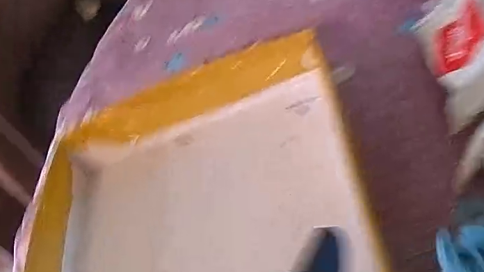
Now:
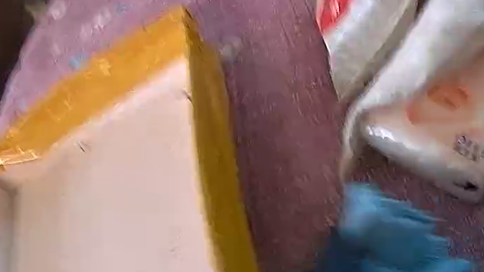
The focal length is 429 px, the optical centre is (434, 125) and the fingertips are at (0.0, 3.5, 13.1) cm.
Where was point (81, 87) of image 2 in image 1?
[189, 84]
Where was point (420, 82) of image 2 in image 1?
out of view
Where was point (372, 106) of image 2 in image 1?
out of view
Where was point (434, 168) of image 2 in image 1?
out of view
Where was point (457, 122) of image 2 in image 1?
out of view
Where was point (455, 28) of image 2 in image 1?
out of view
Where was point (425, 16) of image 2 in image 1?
out of view
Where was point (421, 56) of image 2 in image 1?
out of view
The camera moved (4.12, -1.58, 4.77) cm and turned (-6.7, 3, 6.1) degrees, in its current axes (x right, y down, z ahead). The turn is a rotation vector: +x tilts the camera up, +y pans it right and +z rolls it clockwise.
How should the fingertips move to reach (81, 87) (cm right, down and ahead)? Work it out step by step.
In image 1: (189, 84)
Lens distortion: too large to triangulate
Estimated depth ≈ 20.5 cm
Right of the camera ≈ -22.8 cm
Down from the camera ≈ -2.4 cm
Offset = (right, down, depth) - fingertips = (-22.8, -2.4, 20.5) - (0.0, 3.5, 13.1) = (-22.8, -5.9, 7.4) cm
Between the fingers? no
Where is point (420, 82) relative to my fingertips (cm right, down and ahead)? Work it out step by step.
In image 1: out of view, so can't triangulate
Estimated depth ≈ 15.6 cm
Right of the camera = (x - centre x) * depth / focal length = (420 - 434) * 15.6 / 429 = -0.5 cm
Down from the camera = (y - centre y) * depth / focal length = (82 - 125) * 15.6 / 429 = -1.6 cm
Offset = (right, down, depth) - fingertips = (-0.5, -1.6, 15.6) - (0.0, 3.5, 13.1) = (-0.5, -5.1, 2.5) cm
Between the fingers? no
